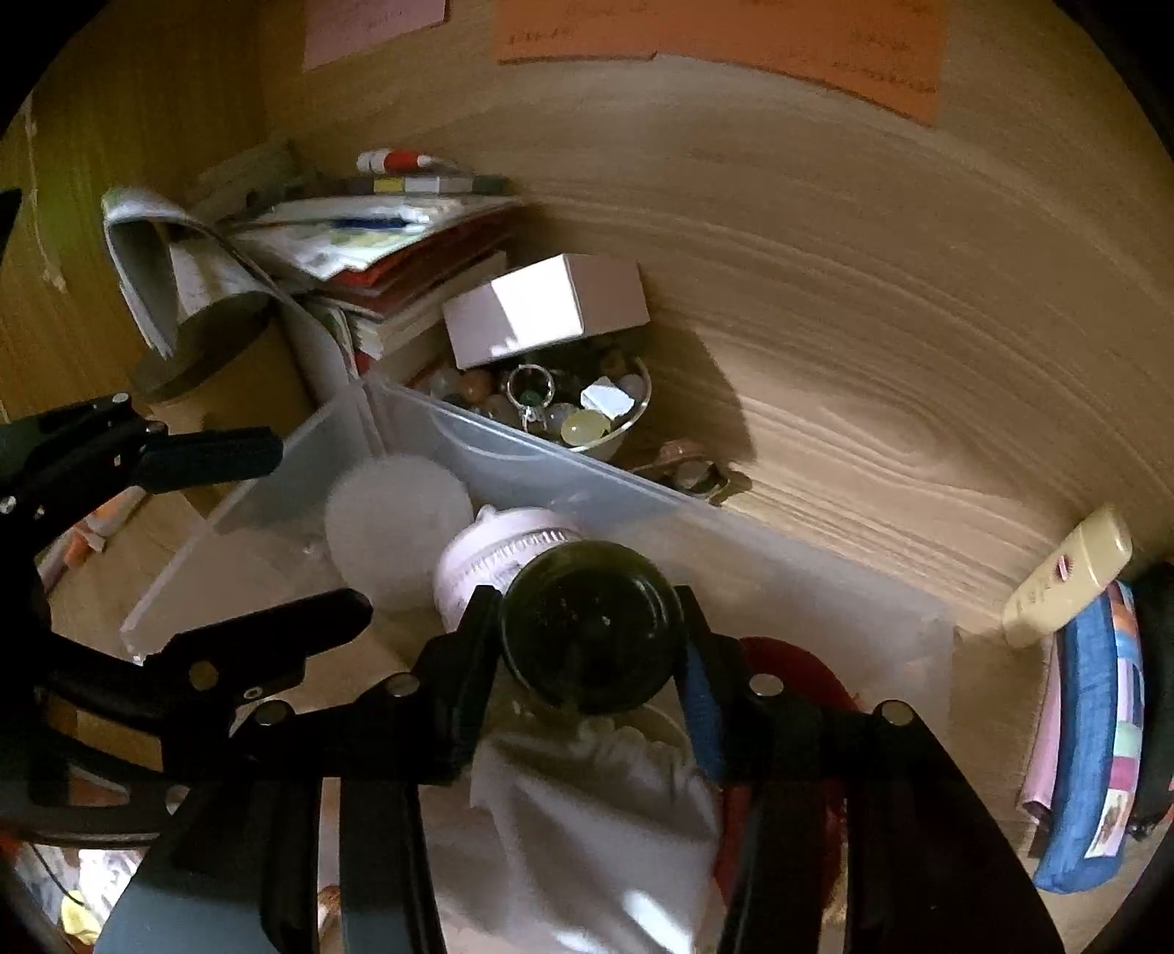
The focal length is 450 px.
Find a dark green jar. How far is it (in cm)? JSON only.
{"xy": [593, 635], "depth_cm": 9.3}
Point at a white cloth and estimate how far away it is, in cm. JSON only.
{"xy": [608, 815], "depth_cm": 9.8}
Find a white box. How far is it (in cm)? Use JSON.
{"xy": [547, 309], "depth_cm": 16.7}
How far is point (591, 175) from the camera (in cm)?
18.3
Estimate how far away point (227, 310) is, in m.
0.17
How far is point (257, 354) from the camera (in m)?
0.17
